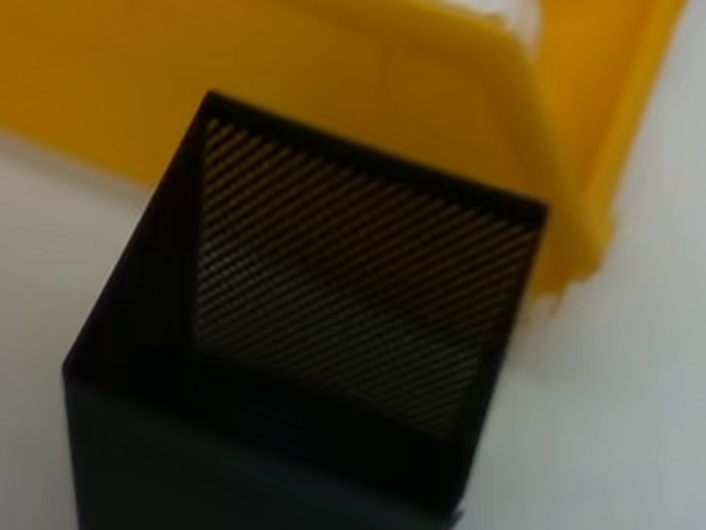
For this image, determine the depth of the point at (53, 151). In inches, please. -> It's about 15.3 in away.
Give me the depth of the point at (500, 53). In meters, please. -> The depth is 0.272 m.
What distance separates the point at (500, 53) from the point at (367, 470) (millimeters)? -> Looks like 118 mm.
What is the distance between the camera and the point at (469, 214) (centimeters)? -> I'd estimate 26.7 cm.
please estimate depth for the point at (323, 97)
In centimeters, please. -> It's about 31.2 cm away.
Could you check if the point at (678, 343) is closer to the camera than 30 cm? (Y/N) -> N
